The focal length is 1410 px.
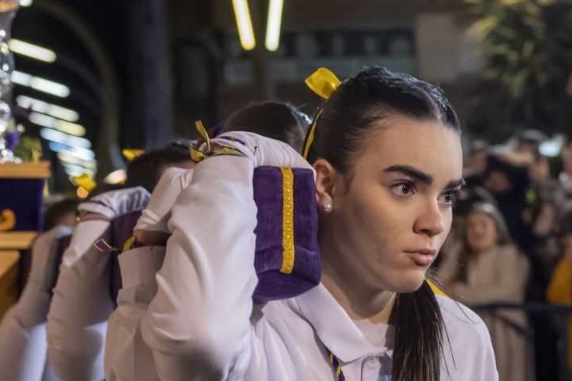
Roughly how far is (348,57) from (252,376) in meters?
34.1

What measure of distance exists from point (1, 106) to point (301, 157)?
2.97 m

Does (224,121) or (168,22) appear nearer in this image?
(224,121)

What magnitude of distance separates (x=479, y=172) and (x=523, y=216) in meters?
0.59

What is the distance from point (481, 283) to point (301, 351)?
281 inches

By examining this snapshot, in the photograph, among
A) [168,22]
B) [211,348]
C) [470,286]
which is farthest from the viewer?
[168,22]

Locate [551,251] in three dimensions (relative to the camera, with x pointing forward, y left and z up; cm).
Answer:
(1015, -193, -44)

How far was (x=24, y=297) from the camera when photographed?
3898mm

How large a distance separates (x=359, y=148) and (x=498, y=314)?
23.5ft

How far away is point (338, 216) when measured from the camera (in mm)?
2538

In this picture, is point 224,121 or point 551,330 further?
point 551,330

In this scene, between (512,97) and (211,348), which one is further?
(512,97)

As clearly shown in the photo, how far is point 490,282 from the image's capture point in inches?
374

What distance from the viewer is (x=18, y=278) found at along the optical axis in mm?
5109

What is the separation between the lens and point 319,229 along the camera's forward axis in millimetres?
2593

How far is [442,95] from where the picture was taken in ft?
8.55

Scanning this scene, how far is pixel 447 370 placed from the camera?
261 cm

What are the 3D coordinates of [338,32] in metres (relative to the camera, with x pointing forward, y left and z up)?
(36.48, -1.36, 4.10)

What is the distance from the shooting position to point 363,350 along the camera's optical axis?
2.51m

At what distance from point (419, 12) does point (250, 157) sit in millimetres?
34278

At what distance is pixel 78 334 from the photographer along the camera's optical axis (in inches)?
133

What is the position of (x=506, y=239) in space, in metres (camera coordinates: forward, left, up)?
(9.60, -1.52, -0.33)

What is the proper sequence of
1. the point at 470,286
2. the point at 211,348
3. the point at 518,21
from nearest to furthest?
the point at 211,348, the point at 470,286, the point at 518,21
